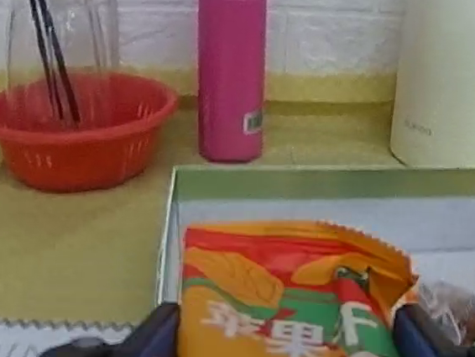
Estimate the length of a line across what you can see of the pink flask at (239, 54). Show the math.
Physical size: about 6.0 cm
Endpoints: (198, 54), (265, 54)
Size in pixels = 265 - 198 = 67 px
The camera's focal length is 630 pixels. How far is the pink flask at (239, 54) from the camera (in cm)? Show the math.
Depth = focal length * physical size / size in pixels = 630 * 6.0 / 67 = 56.4 cm
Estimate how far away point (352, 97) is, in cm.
65.1
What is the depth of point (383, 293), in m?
0.145
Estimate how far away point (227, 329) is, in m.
0.135
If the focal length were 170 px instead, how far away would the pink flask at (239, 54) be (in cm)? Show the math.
Depth = focal length * physical size / size in pixels = 170 * 6.0 / 67 = 15.2 cm
